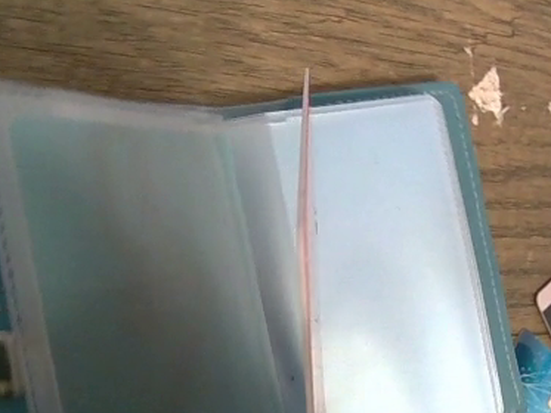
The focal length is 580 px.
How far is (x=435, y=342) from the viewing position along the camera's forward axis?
148 millimetres

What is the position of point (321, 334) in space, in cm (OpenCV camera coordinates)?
(1.1, 3.0, 13.4)

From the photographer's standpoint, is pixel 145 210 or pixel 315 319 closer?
pixel 145 210

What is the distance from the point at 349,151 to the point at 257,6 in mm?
45

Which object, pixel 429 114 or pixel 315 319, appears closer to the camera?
pixel 315 319

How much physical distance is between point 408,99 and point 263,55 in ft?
0.132

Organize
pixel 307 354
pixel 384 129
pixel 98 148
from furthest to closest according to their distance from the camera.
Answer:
pixel 384 129
pixel 307 354
pixel 98 148

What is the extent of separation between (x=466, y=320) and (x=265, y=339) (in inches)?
2.52

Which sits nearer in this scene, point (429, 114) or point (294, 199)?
point (294, 199)

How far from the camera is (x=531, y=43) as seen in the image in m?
0.201

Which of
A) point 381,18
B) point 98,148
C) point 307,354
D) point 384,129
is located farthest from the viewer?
point 381,18

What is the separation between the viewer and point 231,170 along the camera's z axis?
12.5 centimetres

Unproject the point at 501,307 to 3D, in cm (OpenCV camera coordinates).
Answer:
(6.6, 2.9, 16.3)

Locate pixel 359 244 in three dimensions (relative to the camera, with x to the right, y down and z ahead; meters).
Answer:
(0.021, 0.009, 0.142)

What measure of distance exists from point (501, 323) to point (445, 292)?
24 millimetres

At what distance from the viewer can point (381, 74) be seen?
0.169 meters

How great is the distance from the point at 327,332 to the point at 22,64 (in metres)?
0.088

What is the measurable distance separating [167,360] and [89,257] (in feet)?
0.076

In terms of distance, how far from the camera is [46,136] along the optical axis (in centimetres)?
10.0

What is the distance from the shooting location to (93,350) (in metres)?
0.097

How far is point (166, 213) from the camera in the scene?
0.110 m

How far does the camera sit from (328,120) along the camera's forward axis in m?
0.144

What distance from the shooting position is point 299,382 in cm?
12.3
